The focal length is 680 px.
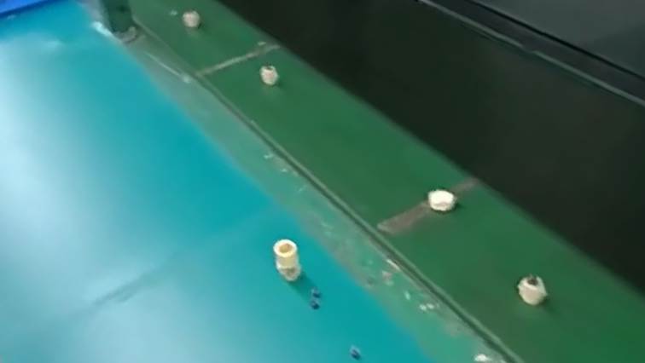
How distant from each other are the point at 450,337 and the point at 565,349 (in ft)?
0.319

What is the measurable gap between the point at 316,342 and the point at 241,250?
0.452 ft

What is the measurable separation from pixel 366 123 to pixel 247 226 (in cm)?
27.2

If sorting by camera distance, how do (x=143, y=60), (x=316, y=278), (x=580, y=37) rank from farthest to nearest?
(x=580, y=37)
(x=143, y=60)
(x=316, y=278)

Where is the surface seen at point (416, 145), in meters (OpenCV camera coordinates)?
(0.124, -0.048, 0.891)

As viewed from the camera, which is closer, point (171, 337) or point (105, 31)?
point (171, 337)

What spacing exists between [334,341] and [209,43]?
679 millimetres

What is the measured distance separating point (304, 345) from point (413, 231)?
0.175 m

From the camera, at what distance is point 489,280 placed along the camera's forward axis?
0.633m

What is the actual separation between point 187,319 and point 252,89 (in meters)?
0.395

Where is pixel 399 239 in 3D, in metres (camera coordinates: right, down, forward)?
(0.077, 0.058, 0.673)

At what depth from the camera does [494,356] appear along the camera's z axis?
1.837 ft

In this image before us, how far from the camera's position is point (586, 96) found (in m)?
0.927

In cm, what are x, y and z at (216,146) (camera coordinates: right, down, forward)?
(-12.8, -4.3, 81.5)

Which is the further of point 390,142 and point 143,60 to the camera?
point 143,60

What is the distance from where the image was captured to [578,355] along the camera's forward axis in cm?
56.7

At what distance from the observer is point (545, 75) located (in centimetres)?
96.7

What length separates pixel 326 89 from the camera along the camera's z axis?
912 mm

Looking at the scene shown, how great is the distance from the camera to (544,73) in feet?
3.174

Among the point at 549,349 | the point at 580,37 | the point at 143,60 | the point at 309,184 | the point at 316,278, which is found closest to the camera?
the point at 549,349

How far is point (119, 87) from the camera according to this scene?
93.4 cm

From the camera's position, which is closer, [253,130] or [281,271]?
[281,271]

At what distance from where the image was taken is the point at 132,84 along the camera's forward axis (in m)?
0.937
